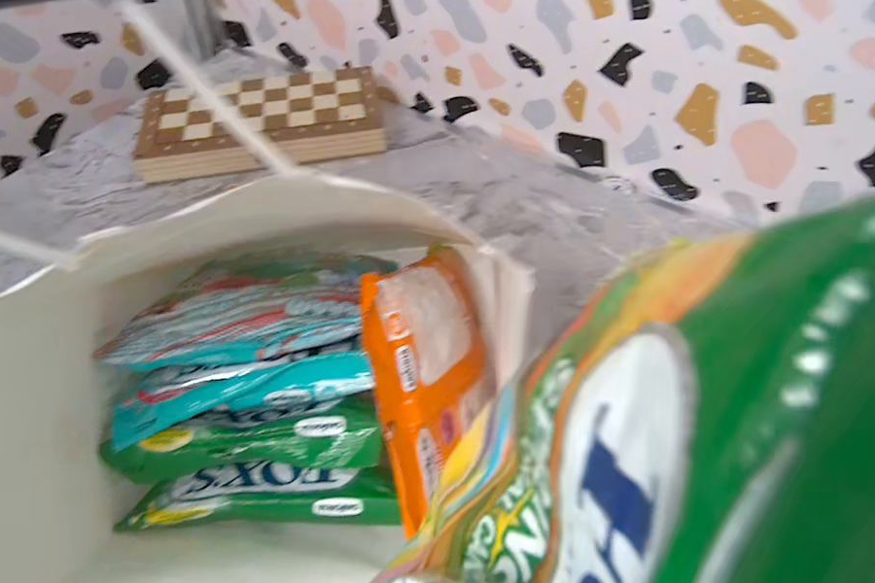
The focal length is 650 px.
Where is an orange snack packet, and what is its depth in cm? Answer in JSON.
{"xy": [427, 348], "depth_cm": 26.7}
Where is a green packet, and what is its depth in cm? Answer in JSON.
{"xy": [330, 432], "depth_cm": 30.9}
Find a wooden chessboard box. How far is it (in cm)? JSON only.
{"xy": [316, 113], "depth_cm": 67.0}
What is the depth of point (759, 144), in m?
0.568
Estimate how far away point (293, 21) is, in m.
0.784
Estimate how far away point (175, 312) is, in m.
0.321
